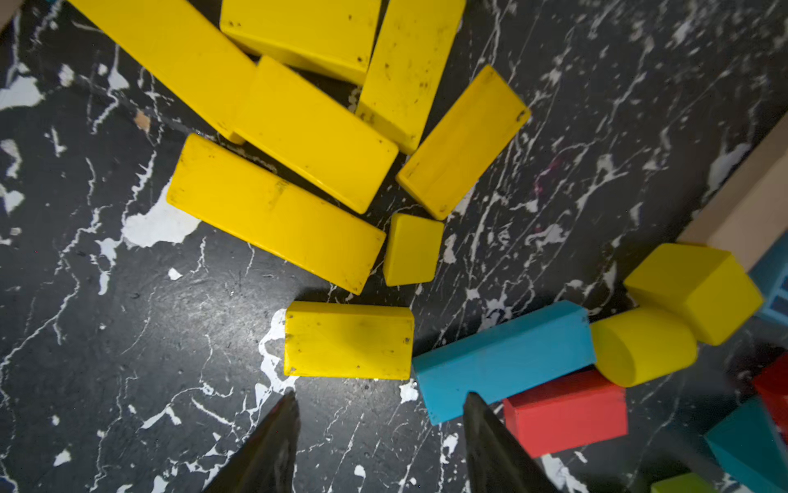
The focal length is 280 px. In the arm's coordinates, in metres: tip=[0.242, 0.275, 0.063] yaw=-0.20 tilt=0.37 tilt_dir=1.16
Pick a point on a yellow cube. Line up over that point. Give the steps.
Yellow cube: pixel (414, 235)
Where the gripper would land: (378, 356)
Error right in the picture ≈ 0.016 m
Error up in the picture ≈ 0.054 m
Picture right, in the arm's axes = (cos(yaw), sin(yaw)) = (cos(-0.20), sin(-0.20)) = (0.980, -0.199)
Picture up, in the arm's axes = (-sin(yaw), cos(yaw)) = (0.199, 0.980)
Move = error right × picture right + error up × picture up = 0.016 × (0.980, -0.199) + 0.054 × (0.199, 0.980) = (0.026, 0.050) m
New position = tip + move = (0.242, 0.275) + (0.026, 0.050) = (0.268, 0.325) m
Length of the move = √(0.026² + 0.050²) = 0.056 m
Lined up already (within 0.02 m)? 0.056 ≥ 0.02, so no
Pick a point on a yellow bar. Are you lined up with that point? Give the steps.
Yellow bar: pixel (225, 190)
Where the gripper would land: (378, 356)
Error right in the picture ≈ -0.064 m
Error up in the picture ≈ 0.071 m
Picture right, in the arm's axes = (cos(yaw), sin(yaw)) = (cos(-0.20), sin(-0.20)) = (0.980, -0.199)
Picture up, in the arm's axes = (-sin(yaw), cos(yaw)) = (0.199, 0.980)
Move = error right × picture right + error up × picture up = -0.064 × (0.980, -0.199) + 0.071 × (0.199, 0.980) = (-0.049, 0.082) m
New position = tip + move = (0.242, 0.275) + (-0.049, 0.082) = (0.193, 0.357) m
Length of the move = √((-0.049)² + 0.082²) = 0.096 m
Lined up (within 0.02 m)? 0.096 ≥ 0.02, so no
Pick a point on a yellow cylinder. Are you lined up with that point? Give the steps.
Yellow cylinder: pixel (644, 341)
Where the gripper would land: (378, 356)
Error right in the picture ≈ 0.124 m
Error up in the picture ≈ 0.008 m
Picture right, in the arm's axes = (cos(yaw), sin(yaw)) = (cos(-0.20), sin(-0.20)) = (0.980, -0.199)
Picture up, in the arm's axes = (-sin(yaw), cos(yaw)) = (0.199, 0.980)
Move = error right × picture right + error up × picture up = 0.124 × (0.980, -0.199) + 0.008 × (0.199, 0.980) = (0.123, -0.017) m
New position = tip + move = (0.242, 0.275) + (0.123, -0.017) = (0.365, 0.258) m
Length of the move = √(0.123² + (-0.017)²) = 0.124 m
Lined up (within 0.02 m)? 0.124 ≥ 0.02, so no
